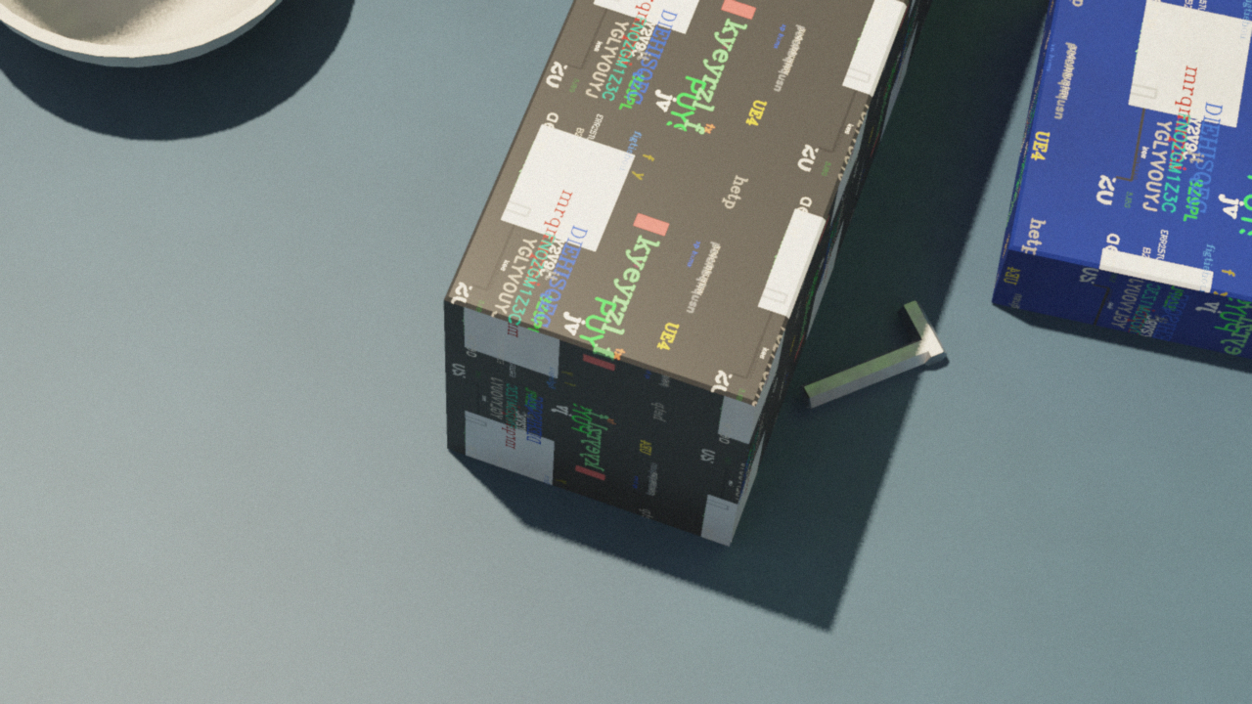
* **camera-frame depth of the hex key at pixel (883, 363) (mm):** 733
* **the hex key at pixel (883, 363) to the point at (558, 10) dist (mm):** 125
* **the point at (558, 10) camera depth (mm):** 778
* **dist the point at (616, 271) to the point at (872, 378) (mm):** 98
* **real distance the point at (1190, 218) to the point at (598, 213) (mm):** 150
